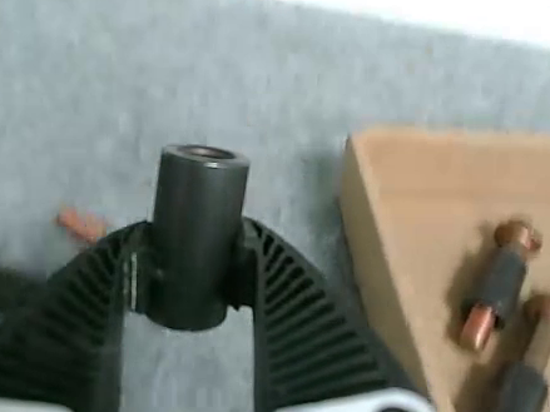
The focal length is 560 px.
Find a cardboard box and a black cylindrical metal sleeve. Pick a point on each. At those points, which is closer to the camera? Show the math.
Cardboard box: pixel (425, 195), depth: about 28.7 cm
Black cylindrical metal sleeve: pixel (194, 232), depth: about 11.8 cm
Depths: 11.8 < 28.7
Closer: black cylindrical metal sleeve
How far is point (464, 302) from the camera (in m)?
0.234
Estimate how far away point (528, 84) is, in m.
0.385
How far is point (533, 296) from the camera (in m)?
0.238
